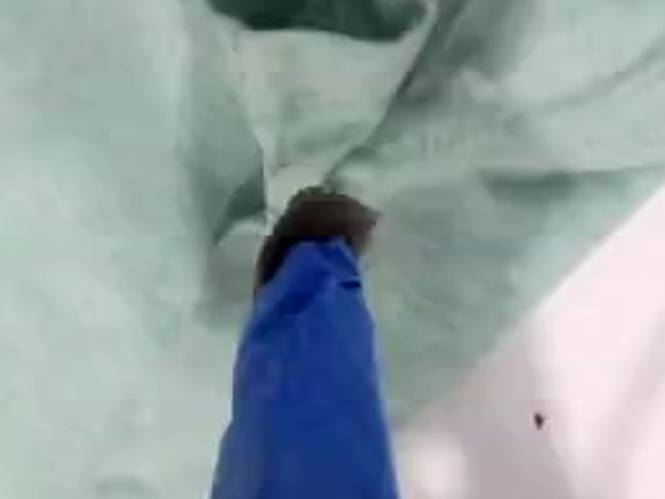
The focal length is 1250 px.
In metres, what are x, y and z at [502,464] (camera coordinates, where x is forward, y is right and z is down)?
(0.231, 0.031, 0.040)

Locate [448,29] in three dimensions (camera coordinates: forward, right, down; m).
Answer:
(0.203, 0.018, -0.035)

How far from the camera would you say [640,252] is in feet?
0.70

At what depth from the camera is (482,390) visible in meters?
0.23

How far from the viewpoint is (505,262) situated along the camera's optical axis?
218 mm

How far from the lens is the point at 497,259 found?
21.8cm

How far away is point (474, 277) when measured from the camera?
22.1cm

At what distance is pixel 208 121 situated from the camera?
236 millimetres

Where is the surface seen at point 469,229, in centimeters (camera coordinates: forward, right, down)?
(21.9, 2.4, -0.3)

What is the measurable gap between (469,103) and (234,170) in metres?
0.05

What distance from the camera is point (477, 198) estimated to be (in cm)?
21.6

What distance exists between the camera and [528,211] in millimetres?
214

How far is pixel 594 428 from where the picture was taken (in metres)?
0.22
